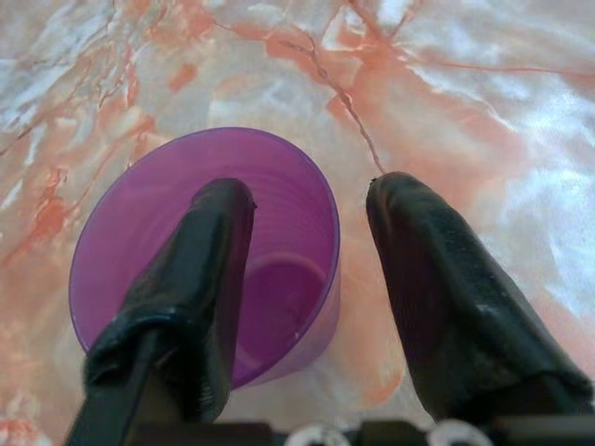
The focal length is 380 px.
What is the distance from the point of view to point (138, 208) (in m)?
0.117

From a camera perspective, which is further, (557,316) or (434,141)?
(434,141)

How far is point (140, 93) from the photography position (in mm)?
256

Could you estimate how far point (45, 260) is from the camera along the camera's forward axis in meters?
0.208

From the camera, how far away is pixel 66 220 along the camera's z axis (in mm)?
219

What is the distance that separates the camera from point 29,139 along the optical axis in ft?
0.871

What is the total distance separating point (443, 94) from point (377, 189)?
0.122m

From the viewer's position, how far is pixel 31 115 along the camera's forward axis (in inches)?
10.97

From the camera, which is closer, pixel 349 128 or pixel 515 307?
pixel 515 307

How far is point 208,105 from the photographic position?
23.2 cm

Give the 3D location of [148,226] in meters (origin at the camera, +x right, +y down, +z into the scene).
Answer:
(-0.047, 0.003, 0.121)

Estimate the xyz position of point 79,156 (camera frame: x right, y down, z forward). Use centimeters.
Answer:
(-14.0, -3.8, 24.3)

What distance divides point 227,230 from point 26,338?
0.573 ft

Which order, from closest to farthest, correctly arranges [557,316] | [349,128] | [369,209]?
[369,209] → [557,316] → [349,128]

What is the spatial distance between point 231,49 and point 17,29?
0.783 ft

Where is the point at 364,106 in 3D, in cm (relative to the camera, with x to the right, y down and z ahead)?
(3.6, -5.8, 19.9)

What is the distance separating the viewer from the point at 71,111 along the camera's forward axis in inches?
10.58

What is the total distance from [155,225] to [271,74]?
0.472ft

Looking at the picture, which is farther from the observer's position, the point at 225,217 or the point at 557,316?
the point at 557,316

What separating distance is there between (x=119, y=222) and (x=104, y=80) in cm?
20.9

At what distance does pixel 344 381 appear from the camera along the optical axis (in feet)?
0.453

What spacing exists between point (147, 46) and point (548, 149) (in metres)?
0.269

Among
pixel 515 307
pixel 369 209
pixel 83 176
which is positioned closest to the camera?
pixel 515 307
